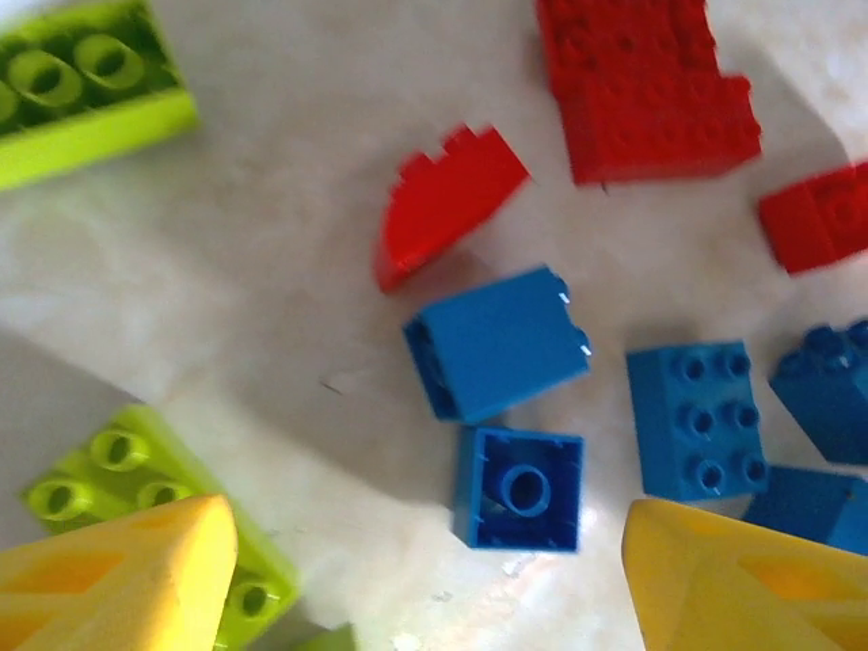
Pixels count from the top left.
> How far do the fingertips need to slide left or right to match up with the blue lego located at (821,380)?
130 mm to the right
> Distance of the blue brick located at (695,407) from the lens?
161 mm
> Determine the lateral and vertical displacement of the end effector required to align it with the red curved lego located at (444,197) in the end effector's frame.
4 mm to the right, then 41 mm up
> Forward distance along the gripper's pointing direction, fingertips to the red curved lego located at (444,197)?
74 mm
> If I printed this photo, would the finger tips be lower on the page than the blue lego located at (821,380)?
yes
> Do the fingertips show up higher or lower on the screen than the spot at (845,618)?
higher
